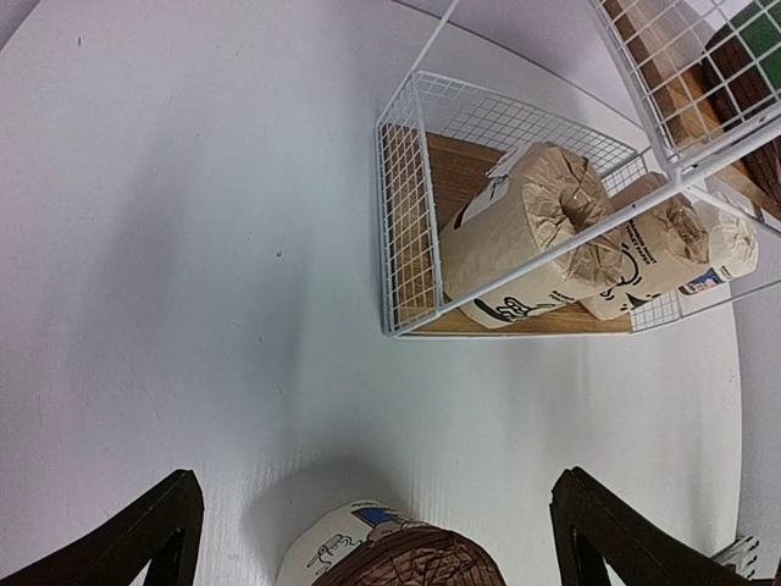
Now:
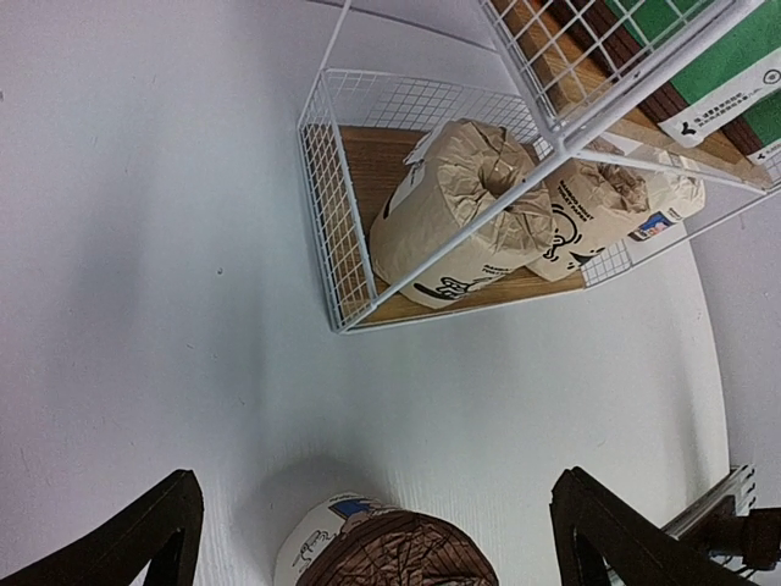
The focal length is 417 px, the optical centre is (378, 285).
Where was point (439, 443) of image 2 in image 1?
[469, 465]
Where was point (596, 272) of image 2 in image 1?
[644, 318]
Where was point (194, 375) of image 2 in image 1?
[235, 354]
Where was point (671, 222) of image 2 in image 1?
[721, 280]
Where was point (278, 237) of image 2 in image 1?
[343, 230]
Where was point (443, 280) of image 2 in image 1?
[506, 299]
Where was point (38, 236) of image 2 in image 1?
[95, 185]
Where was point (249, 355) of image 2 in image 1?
[295, 344]
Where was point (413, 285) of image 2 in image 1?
[474, 300]
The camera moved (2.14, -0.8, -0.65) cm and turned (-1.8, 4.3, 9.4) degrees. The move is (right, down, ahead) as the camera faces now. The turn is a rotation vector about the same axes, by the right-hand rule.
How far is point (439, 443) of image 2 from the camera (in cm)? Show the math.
In image 1: (469, 465)
Lens distortion: too large to triangulate
Estimated depth ≈ 32.5 cm
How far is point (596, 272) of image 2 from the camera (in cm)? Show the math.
In image 1: (644, 318)
Lens distortion: too large to triangulate
Estimated depth ≈ 46.7 cm
